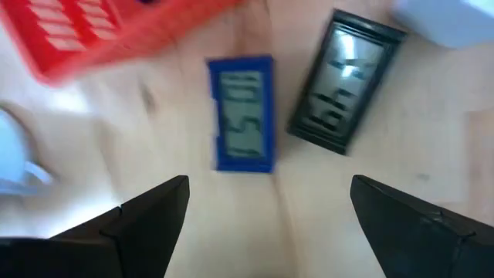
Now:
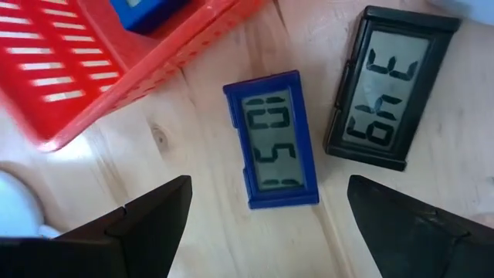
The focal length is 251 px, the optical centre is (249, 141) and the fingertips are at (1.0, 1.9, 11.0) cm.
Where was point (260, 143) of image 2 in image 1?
[232, 115]
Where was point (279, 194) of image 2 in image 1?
[242, 161]
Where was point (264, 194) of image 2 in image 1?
[230, 159]
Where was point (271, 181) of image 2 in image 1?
[237, 149]
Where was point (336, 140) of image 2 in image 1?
[296, 121]
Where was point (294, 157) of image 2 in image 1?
[259, 131]
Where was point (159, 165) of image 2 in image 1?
[144, 124]
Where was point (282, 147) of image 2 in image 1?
[250, 121]
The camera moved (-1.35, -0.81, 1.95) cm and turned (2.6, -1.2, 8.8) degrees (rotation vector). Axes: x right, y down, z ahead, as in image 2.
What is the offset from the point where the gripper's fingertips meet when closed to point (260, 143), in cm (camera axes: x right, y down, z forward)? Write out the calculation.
Match in image 1: (232, 115)
Lens distortion: small
With the camera's turn undone = (232, 115) rotated by (-2.6, 1.2, -8.8) degrees = (234, 129)
Disparity in x = 234 - 260 = -26 px
Pixels from centre = 234 - 249 = -15 px
Depth = (focal length * move right - pixels from centre * move ahead) / disparity = (251 * (-1.35) - (-15) * 1.95) / (-26) = (-338.85 - (-29.25)) / (-26) = -309.6 / (-26) = 11.9 cm
Right of the camera = (x - centre x) * depth / focal length = (260 - 249) * 11.9 / 251 = 0.5 cm
Down from the camera = (y - centre y) * depth / focal length = (143 - 141) * 11.9 / 251 = 0.1 cm
Offset = (right, down, depth) - fingertips = (0.5, 0.1, 11.9) - (1.0, 1.9, 11.0) = (-0.5, -1.8, 0.9) cm
Would the fingertips close on that exact spot? no
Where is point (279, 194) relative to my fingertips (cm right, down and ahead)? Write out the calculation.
Match in image 1: (242, 161)
Lens distortion: small
With the camera's turn undone = (242, 161) rotated by (-2.6, 1.2, -8.8) degrees = (251, 173)
Disparity in x = 251 - 279 = -28 px
Pixels from centre = 251 - 249 = 2 px
Depth = (focal length * move right - pixels from centre * move ahead) / disparity = (251 * (-1.35) - 2 * 1.95) / (-28) = (-338.85 - 3.9) / (-28) = -342.75 / (-28) = 12.2 cm
Right of the camera = (x - centre x) * depth / focal length = (279 - 249) * 12.2 / 251 = 1.5 cm
Down from the camera = (y - centre y) * depth / focal length = (194 - 141) * 12.2 / 251 = 2.6 cm
Offset = (right, down, depth) - fingertips = (1.5, 2.6, 12.2) - (1.0, 1.9, 11.0) = (0.5, 0.7, 1.2) cm
Would the fingertips close on that exact spot? maybe
